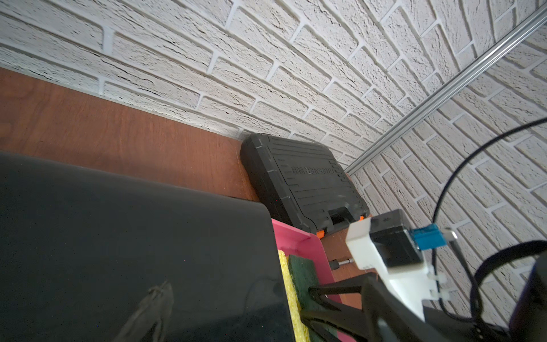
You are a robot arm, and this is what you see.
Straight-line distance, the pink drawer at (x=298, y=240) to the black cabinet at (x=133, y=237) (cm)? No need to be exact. roughly 23 centimetres
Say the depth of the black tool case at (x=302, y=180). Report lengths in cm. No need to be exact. roughly 47 centimetres
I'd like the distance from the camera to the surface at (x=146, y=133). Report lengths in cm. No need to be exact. roughly 39 centimetres
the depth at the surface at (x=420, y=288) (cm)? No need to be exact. roughly 18 centimetres
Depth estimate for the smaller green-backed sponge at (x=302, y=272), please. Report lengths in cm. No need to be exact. roughly 26 centimetres
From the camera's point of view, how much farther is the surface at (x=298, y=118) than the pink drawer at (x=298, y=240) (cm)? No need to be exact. roughly 30 centimetres
